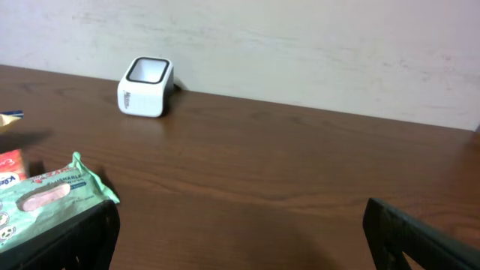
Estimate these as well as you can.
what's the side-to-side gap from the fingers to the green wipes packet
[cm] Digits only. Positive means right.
-19.5
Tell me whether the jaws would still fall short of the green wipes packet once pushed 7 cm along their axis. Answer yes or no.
yes
